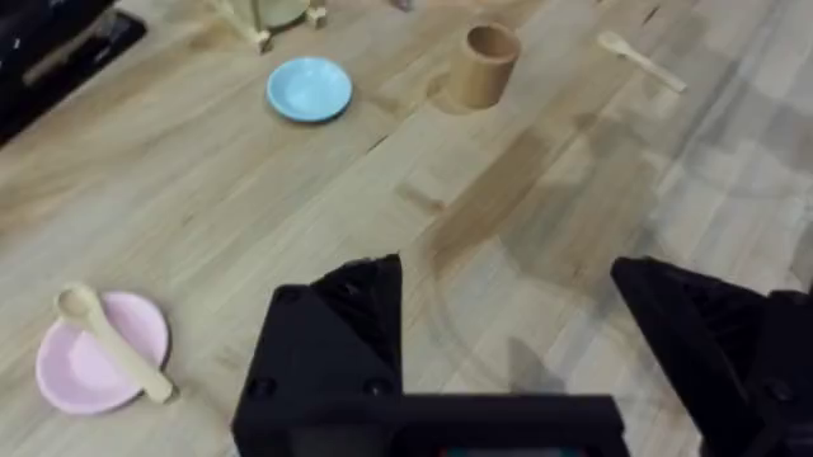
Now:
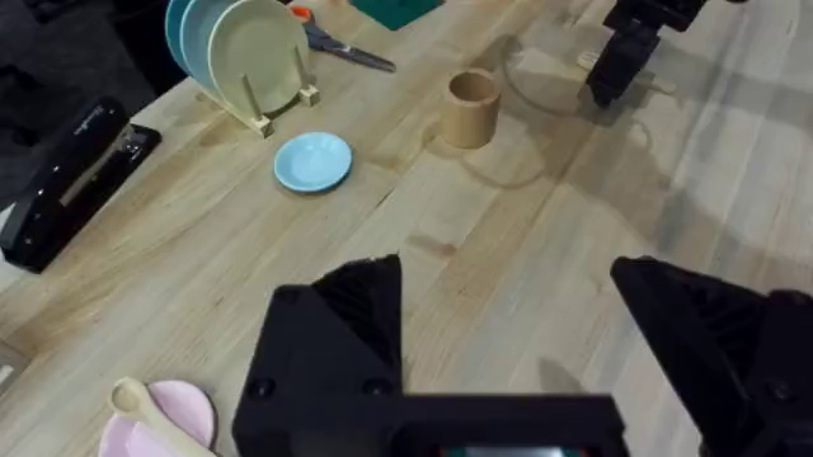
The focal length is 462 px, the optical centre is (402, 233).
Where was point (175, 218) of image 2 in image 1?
[151, 123]
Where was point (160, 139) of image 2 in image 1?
[146, 31]
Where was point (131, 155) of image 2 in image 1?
[111, 43]
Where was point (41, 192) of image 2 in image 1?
[1, 63]
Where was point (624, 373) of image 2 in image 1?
[589, 352]
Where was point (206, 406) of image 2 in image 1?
[160, 325]
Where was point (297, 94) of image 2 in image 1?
[304, 13]
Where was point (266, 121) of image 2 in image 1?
[265, 35]
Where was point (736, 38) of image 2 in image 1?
[752, 49]
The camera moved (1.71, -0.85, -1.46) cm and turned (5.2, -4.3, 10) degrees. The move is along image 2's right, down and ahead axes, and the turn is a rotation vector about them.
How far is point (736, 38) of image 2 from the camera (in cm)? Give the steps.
In image 1: (752, 49)
Lens distortion: small
With the camera's turn undone = (752, 49) rotated by (-5.2, 4.3, -10) degrees = (759, 25)
Parallax in x = 759 - 736 = 23 px
Pixels from centre = 759 - 402 = 357 px
Depth = (focal length × move right - pixels from centre × move ahead) / parallax = (462 × 1.71 - 357 × (-1.46)) / 23 = (790.02 - (-521.22)) / 23 = 1311.24 / 23 = 57.0 cm
